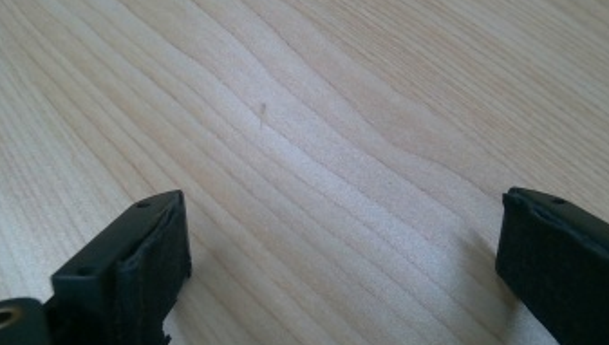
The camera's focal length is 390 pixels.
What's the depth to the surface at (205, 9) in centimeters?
14.8 cm.
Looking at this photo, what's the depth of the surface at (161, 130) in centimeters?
12.3 cm.
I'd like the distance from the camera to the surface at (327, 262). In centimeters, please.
10.4 cm.
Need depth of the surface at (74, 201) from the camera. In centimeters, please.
11.1 cm.
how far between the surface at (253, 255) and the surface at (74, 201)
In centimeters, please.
5.4 cm.
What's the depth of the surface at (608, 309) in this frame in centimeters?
6.1 cm.
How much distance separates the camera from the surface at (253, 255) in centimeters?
10.4 cm.
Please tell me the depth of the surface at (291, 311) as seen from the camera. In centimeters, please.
9.8 cm.
